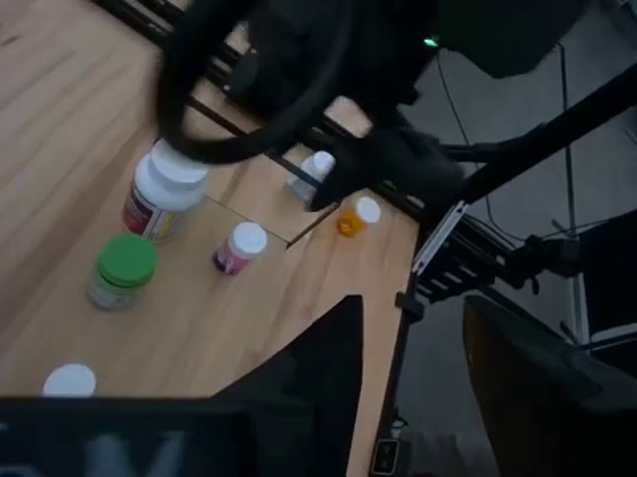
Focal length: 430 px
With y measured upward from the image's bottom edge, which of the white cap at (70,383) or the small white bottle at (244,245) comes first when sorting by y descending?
the small white bottle
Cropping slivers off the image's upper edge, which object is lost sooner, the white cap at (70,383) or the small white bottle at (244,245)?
the small white bottle
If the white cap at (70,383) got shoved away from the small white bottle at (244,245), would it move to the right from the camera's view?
no
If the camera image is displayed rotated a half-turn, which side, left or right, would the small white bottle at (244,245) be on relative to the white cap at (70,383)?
left
